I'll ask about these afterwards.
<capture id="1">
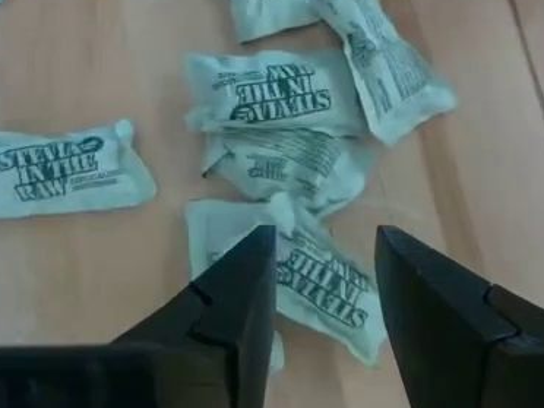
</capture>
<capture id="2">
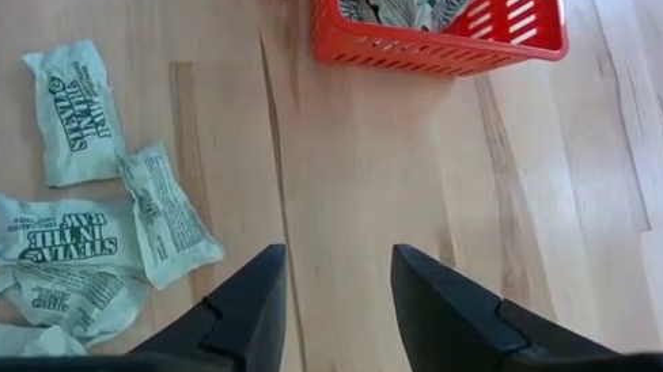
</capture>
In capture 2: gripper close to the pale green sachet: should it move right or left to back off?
right
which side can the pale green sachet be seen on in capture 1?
left
